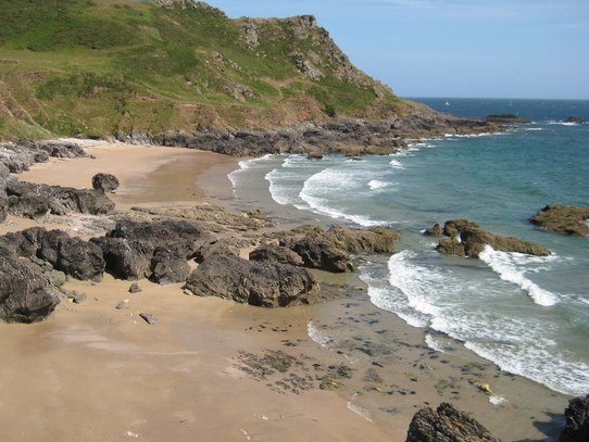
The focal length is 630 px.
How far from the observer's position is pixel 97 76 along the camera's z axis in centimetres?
7351

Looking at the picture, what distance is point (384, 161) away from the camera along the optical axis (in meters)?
64.1

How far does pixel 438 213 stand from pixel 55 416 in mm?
29257

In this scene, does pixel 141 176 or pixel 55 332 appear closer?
pixel 55 332

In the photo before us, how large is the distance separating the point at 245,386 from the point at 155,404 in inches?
85.3

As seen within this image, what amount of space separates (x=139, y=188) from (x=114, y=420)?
99.0 ft

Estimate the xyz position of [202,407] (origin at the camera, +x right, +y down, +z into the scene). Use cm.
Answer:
(-179, 364, 1216)

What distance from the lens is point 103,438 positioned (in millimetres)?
10440

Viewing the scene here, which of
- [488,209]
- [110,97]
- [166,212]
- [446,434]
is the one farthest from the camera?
[110,97]

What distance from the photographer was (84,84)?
71487mm

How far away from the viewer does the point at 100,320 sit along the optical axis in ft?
52.0

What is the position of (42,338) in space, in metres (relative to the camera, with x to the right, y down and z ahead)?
(-5.70, 2.66, 14.17)

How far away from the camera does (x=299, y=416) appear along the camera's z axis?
40.5ft

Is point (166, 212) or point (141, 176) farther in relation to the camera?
point (141, 176)

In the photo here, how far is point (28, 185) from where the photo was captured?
1187 inches

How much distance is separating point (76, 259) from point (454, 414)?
12476mm

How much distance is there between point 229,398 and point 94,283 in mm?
7738

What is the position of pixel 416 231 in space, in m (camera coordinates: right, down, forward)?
(6.18, 0.55, 31.75)

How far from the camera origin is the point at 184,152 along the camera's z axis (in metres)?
64.4

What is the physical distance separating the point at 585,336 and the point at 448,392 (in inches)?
243

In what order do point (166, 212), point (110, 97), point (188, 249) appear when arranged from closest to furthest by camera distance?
point (188, 249)
point (166, 212)
point (110, 97)

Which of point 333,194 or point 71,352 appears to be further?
point 333,194

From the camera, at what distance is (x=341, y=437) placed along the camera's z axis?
38.7ft
